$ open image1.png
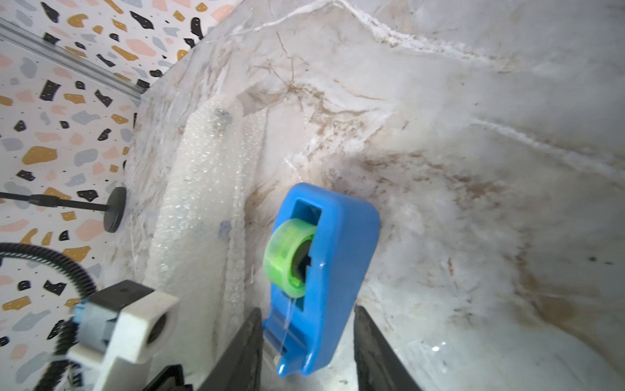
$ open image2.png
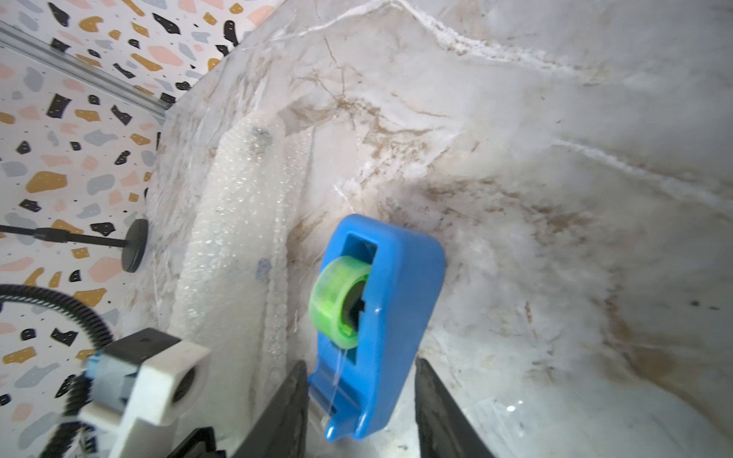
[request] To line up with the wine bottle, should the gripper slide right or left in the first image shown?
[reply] left
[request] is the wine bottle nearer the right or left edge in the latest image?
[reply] left
